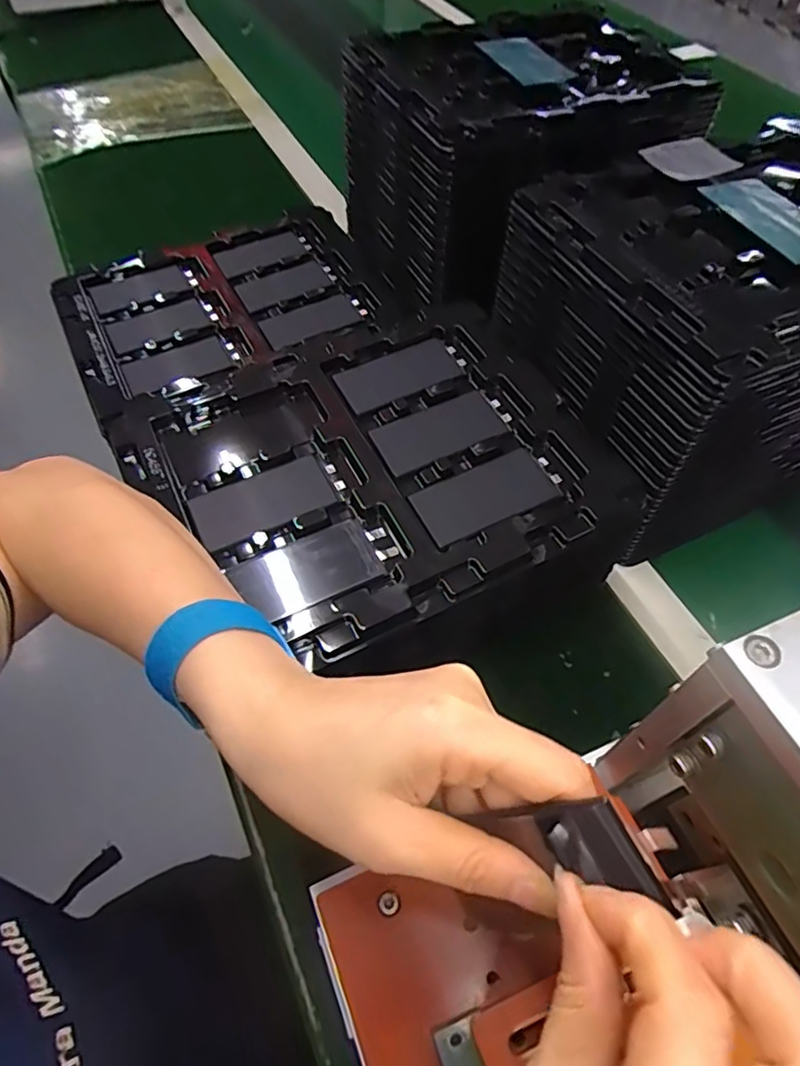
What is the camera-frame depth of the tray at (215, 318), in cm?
55.9
